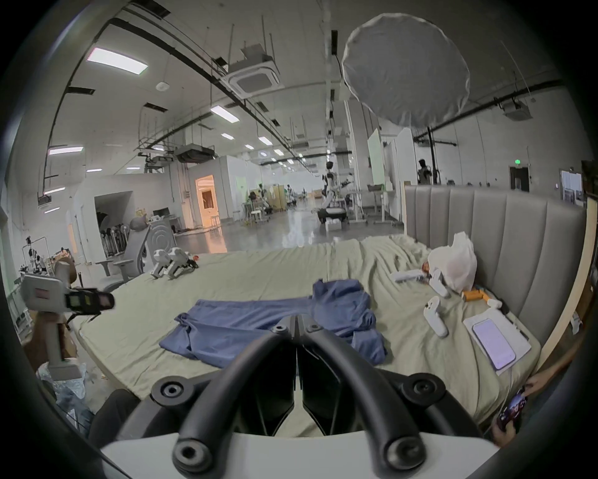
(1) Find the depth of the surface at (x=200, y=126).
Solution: 5.96m
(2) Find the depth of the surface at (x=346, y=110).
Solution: 5.13m
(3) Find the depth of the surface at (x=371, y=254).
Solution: 0.88m
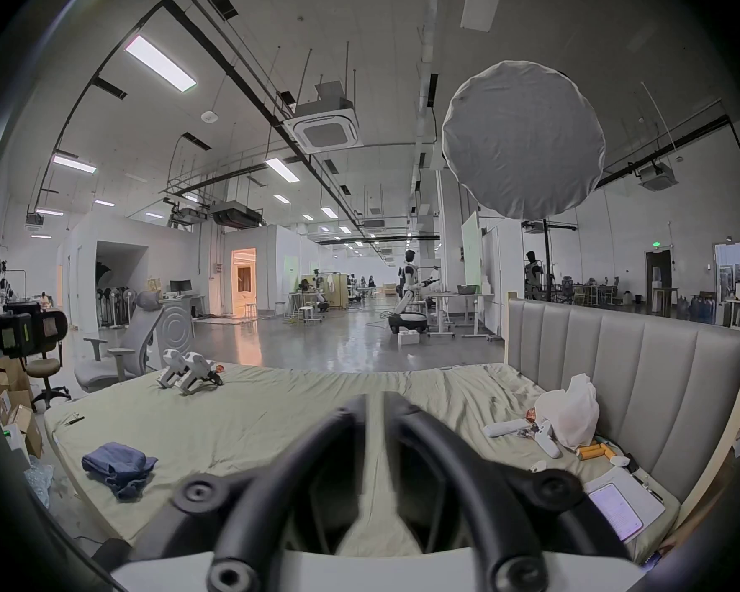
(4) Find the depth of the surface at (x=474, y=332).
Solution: 3.92m
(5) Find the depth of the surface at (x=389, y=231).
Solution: 8.16m
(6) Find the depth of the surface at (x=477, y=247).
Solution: 3.76m
